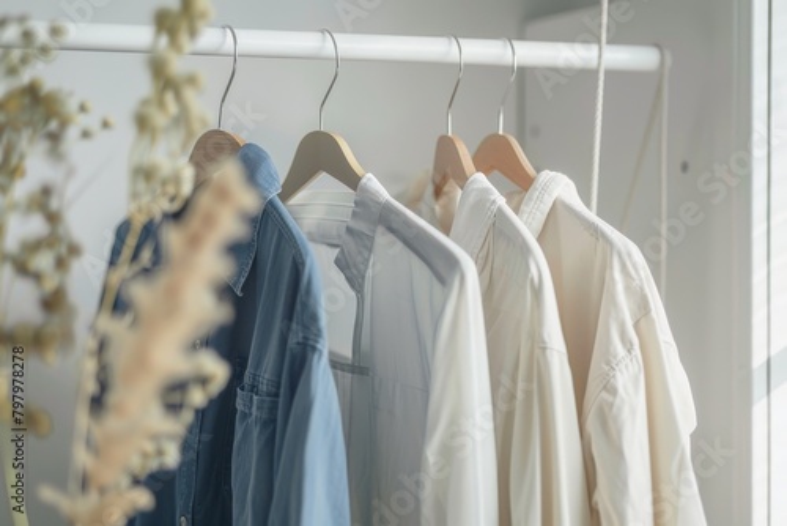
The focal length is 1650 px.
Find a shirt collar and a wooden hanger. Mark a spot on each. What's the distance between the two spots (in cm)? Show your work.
Shirt collar: pixel (266, 191), depth ~ 155.9 cm
Wooden hanger: pixel (321, 153), depth ~ 166.3 cm
Offset across the image ~ 6.4 cm
Depth offset = 166.3 - 155.9 = 10.4 cm
Total distance = sqrt(offset across the image**2 + depth offset**2) = sqrt(6.4**2 + 10.4**2) = 12.2 cm
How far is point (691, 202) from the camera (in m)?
1.854
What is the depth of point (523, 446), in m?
1.519
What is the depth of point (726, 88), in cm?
178.5
